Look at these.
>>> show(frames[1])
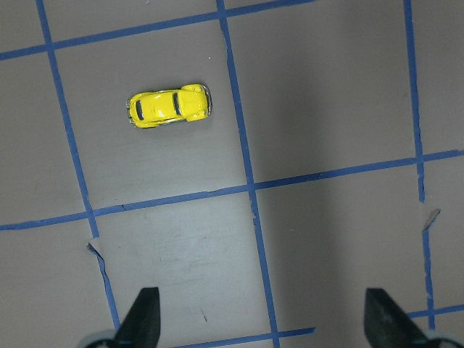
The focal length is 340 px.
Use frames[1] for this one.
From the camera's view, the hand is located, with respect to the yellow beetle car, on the right.
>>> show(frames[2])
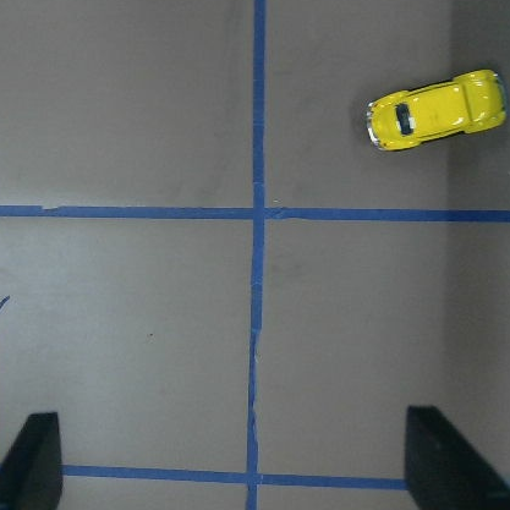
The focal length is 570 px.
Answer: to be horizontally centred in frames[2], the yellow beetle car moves left.
